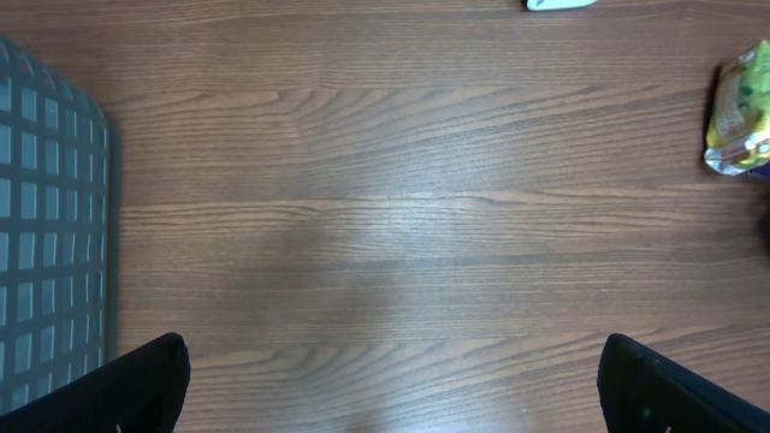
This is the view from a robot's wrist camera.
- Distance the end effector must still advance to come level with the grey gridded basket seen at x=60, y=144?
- 9.9 inches.
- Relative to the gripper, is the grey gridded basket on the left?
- yes
